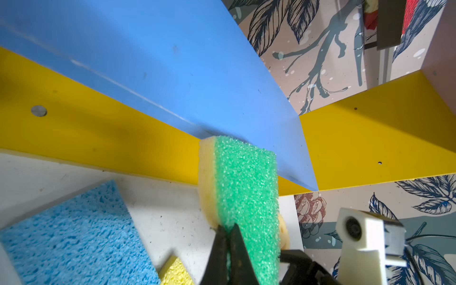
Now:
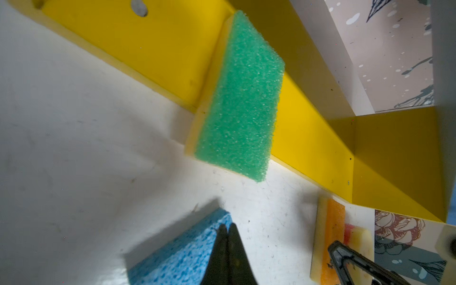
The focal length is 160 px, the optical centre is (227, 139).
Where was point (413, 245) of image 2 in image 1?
[324, 221]
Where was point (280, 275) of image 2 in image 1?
[200, 261]
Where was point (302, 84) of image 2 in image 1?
hidden
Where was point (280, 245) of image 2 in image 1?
[196, 235]
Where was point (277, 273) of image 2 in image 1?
[196, 259]
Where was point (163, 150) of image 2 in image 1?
[70, 166]
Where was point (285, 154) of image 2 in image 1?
[189, 162]
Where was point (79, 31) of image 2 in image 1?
out of view
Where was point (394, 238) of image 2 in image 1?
[312, 220]
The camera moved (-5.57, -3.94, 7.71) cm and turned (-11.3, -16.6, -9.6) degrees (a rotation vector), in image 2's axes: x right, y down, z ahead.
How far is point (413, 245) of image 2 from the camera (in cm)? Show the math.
Same point in image 1: (324, 221)
Lens distortion: small, but non-square pixels can throw off triangulation
Depth by eye ≈ 49.6 cm
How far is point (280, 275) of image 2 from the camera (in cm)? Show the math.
Same point in image 1: (200, 261)
Lens distortion: small, but non-square pixels can throw off triangulation
Depth by eye ≈ 19.7 cm
